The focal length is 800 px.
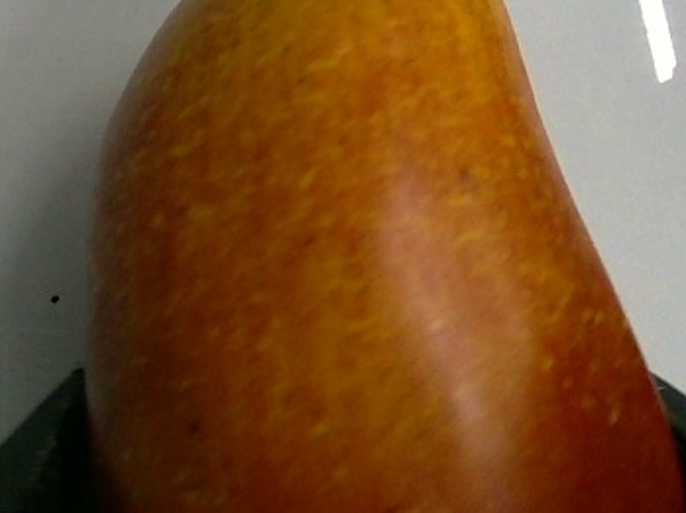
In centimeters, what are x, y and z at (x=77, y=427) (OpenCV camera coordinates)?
(-2.8, 1.8, 8.3)

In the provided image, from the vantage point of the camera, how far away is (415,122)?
7.0 centimetres

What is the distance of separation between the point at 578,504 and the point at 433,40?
4.3 cm

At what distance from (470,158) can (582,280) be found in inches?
0.59

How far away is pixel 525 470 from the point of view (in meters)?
0.067

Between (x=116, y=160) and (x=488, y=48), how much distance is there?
0.121ft

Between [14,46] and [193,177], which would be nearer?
[193,177]

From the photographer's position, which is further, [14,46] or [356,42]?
[14,46]

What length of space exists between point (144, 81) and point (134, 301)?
0.024m

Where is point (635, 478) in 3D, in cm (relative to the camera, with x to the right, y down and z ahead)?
(2.6, 2.0, 7.5)

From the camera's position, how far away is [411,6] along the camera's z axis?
7.3 centimetres

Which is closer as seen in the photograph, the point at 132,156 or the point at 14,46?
the point at 132,156

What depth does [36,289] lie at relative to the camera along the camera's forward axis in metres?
0.115

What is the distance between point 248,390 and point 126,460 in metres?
0.014

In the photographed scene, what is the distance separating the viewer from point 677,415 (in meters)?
0.091

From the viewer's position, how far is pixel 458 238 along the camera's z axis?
0.216 feet

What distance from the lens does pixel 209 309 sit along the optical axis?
0.067 meters

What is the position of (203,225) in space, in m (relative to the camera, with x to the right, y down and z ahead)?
(-0.012, -0.003, 0.069)

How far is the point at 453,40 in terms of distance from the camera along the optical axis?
0.241 ft

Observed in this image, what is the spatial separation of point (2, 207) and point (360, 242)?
0.245 feet

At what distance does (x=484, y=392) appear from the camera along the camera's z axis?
6.3 cm
